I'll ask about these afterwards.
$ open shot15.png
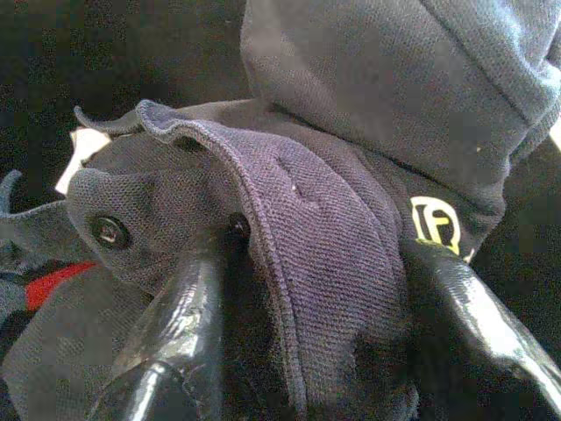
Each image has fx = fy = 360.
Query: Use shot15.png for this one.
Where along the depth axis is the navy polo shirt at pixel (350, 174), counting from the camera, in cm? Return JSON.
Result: {"estimate_cm": 10.0}
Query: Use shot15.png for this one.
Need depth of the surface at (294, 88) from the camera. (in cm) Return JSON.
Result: {"estimate_cm": 11.5}
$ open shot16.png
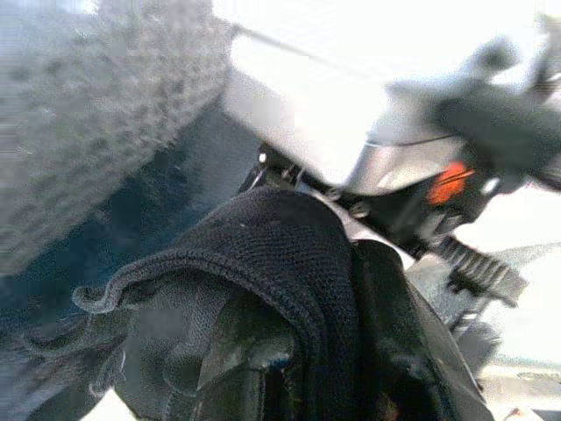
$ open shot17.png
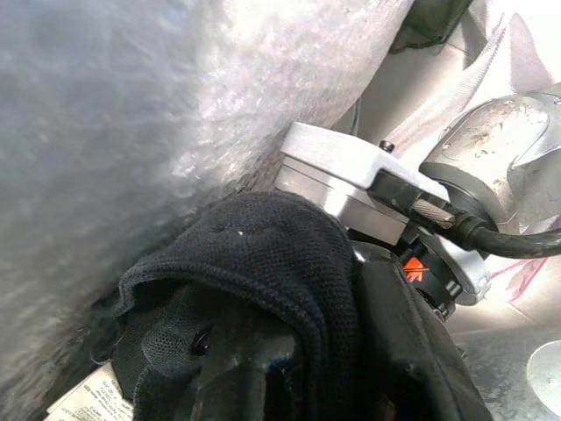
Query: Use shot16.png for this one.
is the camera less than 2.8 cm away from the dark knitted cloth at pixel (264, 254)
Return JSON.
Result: {"estimate": false}
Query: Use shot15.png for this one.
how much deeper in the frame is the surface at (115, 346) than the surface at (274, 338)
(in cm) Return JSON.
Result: {"estimate_cm": 3.7}
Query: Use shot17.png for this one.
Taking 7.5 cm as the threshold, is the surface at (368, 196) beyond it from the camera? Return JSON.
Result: {"estimate": true}
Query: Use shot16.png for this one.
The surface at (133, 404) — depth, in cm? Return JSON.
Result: {"estimate_cm": 10.1}
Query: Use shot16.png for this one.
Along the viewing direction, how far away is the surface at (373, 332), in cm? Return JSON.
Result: {"estimate_cm": 6.0}
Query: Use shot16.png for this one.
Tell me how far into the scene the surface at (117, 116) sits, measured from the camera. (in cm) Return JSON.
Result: {"estimate_cm": 10.1}
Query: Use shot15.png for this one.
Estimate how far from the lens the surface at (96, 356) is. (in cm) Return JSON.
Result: {"estimate_cm": 11.2}
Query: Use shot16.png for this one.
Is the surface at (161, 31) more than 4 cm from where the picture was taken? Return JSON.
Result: {"estimate": true}
